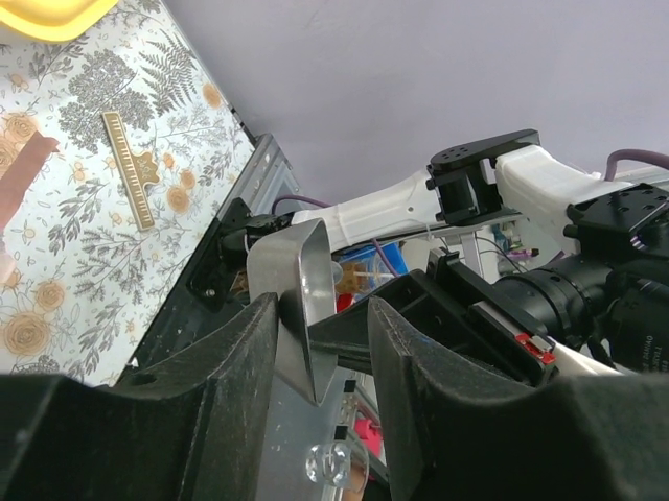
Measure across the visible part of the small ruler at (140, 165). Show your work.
Actual size ≈ 4.4 cm
Opposite edges: (120, 172), (154, 161)
Size in pixels = √((154 − 120)² + (172 − 161)²) = 36 px
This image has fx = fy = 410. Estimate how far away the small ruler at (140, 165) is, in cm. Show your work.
Depth = focal length × actual size ÷ size in pixels = 410 × 4.4 ÷ 36 = 50.1 cm
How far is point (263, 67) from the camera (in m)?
0.716
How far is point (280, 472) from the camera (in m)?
0.672
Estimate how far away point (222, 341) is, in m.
0.097
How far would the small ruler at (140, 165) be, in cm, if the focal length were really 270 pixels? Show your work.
Depth = focal length × actual size ÷ size in pixels = 270 × 4.4 ÷ 36 = 33.0 cm
